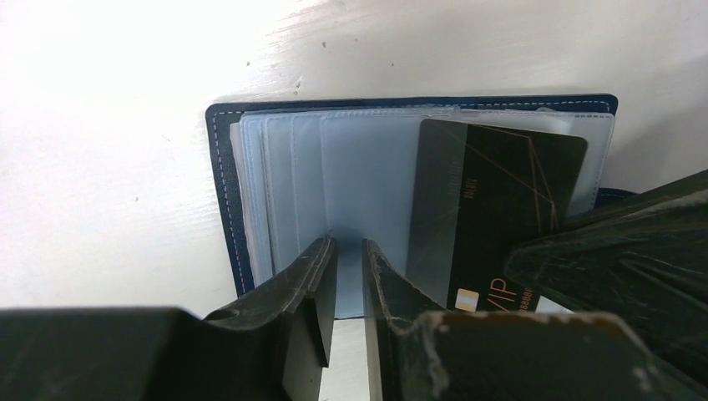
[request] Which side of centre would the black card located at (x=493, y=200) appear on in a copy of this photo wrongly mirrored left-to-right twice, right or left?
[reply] right
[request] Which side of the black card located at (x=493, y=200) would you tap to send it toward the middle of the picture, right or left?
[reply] right
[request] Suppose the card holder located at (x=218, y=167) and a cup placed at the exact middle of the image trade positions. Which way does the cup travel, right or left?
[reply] left
